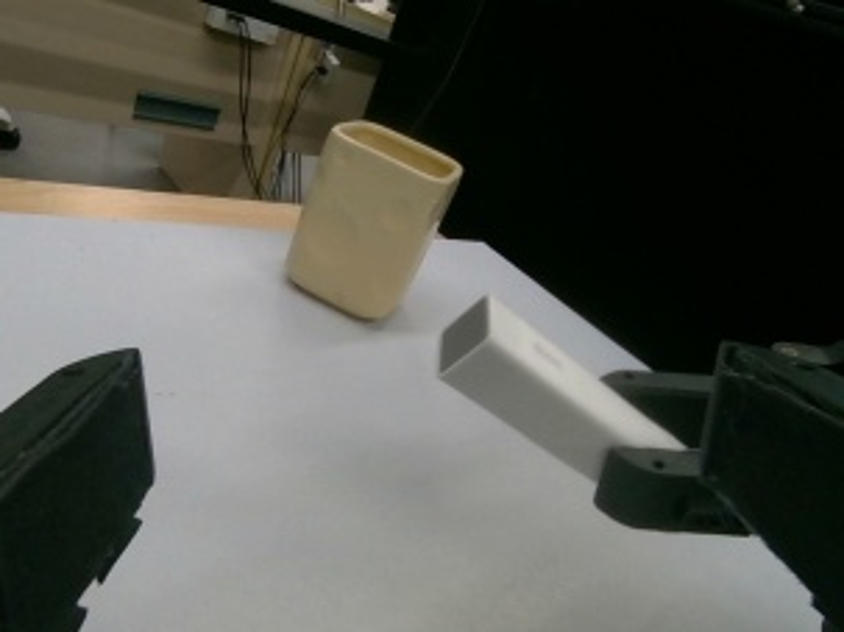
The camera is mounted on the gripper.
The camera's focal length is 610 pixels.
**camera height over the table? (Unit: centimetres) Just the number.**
19.3

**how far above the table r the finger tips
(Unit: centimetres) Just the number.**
13.6

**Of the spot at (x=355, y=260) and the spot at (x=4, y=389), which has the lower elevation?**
spot at (x=4, y=389)

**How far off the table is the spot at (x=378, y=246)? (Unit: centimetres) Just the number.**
5.7

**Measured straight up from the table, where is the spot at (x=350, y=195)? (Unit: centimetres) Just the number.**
8.0

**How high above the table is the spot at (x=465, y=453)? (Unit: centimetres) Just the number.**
0.0

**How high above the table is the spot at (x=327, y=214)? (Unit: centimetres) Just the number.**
6.2

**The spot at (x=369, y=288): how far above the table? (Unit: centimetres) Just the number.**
2.8

